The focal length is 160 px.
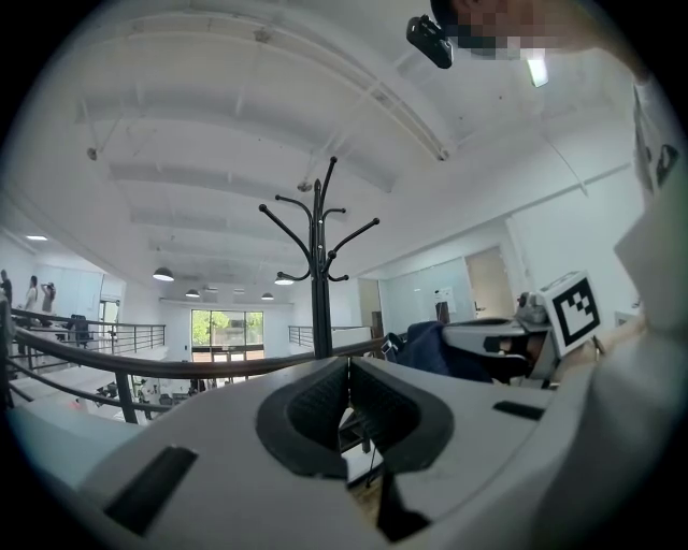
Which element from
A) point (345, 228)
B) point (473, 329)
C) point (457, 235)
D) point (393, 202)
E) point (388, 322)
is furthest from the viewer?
point (388, 322)

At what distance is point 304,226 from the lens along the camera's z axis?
385.3 centimetres

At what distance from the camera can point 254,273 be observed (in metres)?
5.24

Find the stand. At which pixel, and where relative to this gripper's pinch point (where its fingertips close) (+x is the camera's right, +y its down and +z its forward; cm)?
(320, 268), offset (-8.5, -7.6, 36.4)

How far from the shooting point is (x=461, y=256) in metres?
3.46

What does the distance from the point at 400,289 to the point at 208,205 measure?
17.211 ft

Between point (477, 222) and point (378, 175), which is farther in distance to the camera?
point (378, 175)

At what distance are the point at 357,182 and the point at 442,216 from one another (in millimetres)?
1601

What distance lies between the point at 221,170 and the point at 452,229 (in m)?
3.73

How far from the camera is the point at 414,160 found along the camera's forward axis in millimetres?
2215

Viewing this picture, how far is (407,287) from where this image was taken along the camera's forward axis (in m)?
4.47

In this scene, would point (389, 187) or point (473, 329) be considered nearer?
point (473, 329)

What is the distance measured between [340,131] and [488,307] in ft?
14.19

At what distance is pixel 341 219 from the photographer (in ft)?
12.54

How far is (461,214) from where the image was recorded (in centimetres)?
186.5

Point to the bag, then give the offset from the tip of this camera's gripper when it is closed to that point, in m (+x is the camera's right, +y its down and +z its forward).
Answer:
(429, 350), offset (0.094, 0.040, 0.068)

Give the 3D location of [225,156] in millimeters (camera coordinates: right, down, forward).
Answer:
(-1875, -1847, 1810)

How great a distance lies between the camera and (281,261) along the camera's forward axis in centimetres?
503.1

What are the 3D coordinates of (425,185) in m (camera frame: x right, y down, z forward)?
(1.268, -1.469, 2.282)
